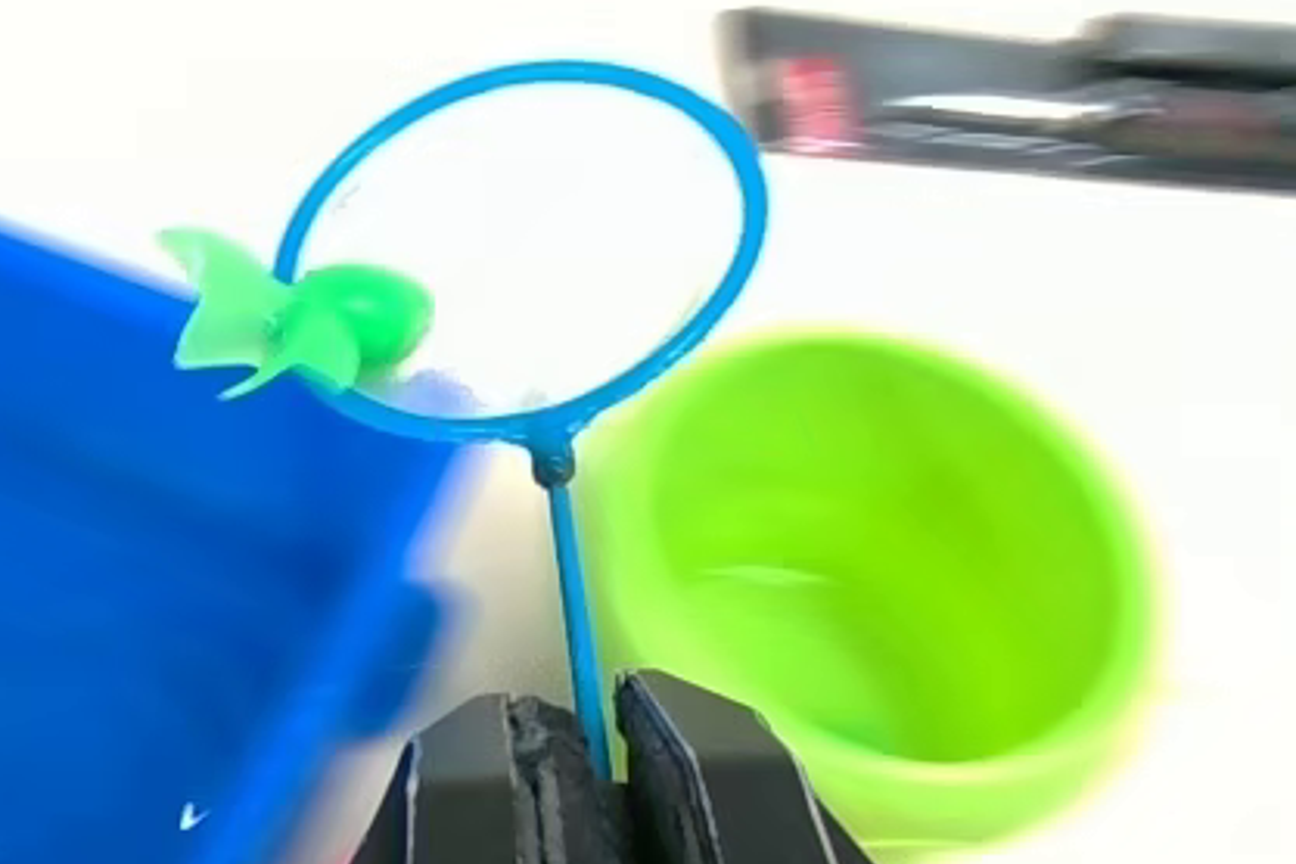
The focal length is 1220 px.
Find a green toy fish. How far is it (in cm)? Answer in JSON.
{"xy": [343, 324], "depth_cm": 15.9}
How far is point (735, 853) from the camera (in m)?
0.07
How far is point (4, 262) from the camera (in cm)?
25.3
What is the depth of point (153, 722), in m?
0.26
